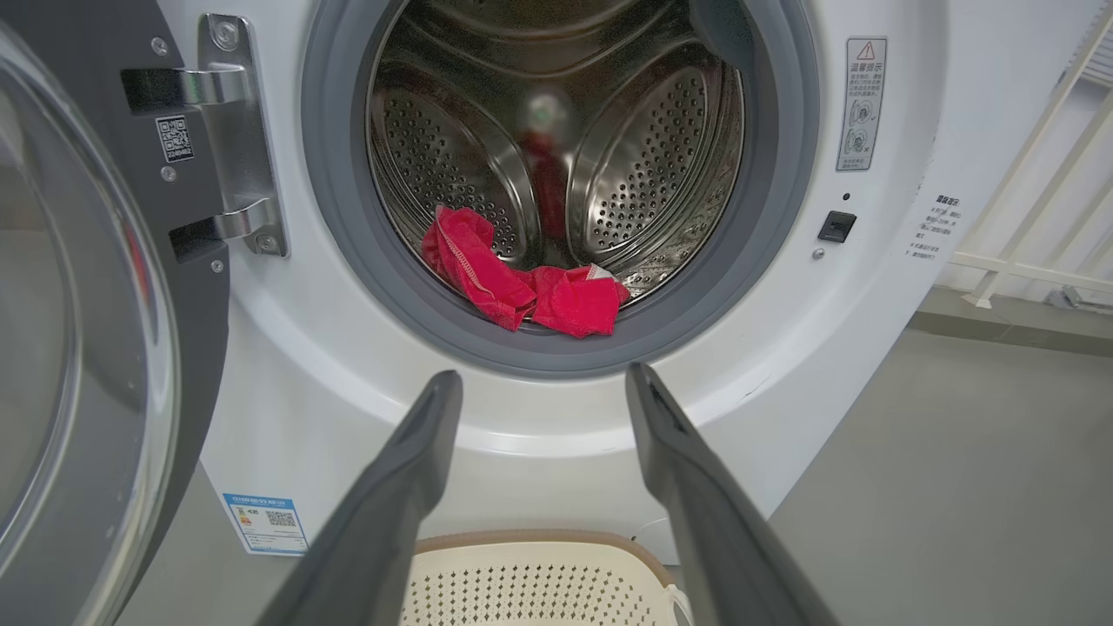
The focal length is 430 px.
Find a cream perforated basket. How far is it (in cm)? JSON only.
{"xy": [508, 576], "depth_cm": 42.3}
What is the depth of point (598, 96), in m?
0.545
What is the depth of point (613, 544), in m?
0.411
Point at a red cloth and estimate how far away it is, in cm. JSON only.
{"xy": [569, 298], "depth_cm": 38.8}
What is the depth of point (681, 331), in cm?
34.6
